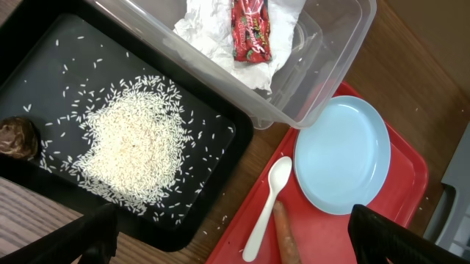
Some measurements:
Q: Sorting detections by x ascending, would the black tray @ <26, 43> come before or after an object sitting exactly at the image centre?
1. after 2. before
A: 2.
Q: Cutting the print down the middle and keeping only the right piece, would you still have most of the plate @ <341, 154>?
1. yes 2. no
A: 1.
